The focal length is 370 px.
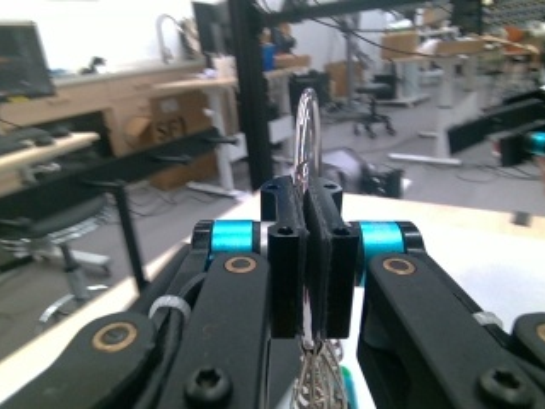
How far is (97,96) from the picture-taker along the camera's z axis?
2496mm

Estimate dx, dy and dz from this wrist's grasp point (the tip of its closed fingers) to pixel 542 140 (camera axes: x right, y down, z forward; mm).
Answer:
(193, -55, 162)

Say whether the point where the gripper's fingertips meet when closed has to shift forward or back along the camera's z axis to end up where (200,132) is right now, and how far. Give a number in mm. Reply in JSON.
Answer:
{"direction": "forward", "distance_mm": 251}

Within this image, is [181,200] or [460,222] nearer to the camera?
[460,222]

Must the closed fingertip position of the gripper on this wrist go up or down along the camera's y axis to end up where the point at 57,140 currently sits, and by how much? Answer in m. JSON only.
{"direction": "up", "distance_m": 0.265}

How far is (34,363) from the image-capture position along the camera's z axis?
373mm

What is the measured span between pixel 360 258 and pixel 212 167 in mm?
2769

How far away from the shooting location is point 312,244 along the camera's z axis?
0.09m

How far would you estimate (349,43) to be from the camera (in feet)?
13.70

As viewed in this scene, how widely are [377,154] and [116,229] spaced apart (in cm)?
194.8

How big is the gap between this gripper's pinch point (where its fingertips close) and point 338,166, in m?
1.93

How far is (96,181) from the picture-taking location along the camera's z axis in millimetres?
266

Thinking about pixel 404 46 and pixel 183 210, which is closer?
pixel 183 210

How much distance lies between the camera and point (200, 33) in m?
2.71

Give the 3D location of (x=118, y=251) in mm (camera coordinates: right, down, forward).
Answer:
(-794, 241, 1885)

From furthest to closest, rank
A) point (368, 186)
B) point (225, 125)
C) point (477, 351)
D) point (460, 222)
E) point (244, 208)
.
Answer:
point (225, 125) > point (368, 186) > point (244, 208) > point (460, 222) > point (477, 351)

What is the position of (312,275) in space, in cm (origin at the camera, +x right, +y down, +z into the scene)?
(0.9, 1.7, 8.9)

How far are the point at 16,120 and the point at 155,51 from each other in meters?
1.63

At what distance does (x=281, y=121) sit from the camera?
2690mm

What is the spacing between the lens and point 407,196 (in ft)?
7.05

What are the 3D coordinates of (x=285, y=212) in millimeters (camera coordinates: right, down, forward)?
(3, 2, 92)

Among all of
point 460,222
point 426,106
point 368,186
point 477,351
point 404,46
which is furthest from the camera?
point 426,106

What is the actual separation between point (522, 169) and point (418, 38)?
1.08 metres

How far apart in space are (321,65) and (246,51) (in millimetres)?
3527

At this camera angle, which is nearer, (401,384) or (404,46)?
(401,384)

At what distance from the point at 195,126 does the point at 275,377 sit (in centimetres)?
248.8

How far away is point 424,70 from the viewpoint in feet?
16.87
